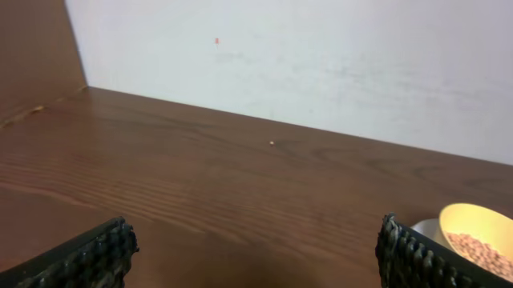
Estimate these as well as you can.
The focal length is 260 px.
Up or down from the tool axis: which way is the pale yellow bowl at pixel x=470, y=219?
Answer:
For pointing at the pale yellow bowl at pixel x=470, y=219, the required vertical shift in the tool frame is down.
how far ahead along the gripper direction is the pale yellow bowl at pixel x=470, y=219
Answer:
To be level with the pale yellow bowl at pixel x=470, y=219, the gripper must still advance 187mm.
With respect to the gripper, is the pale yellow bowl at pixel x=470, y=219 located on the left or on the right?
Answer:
Relative to the end effector, the pale yellow bowl at pixel x=470, y=219 falls on the right.
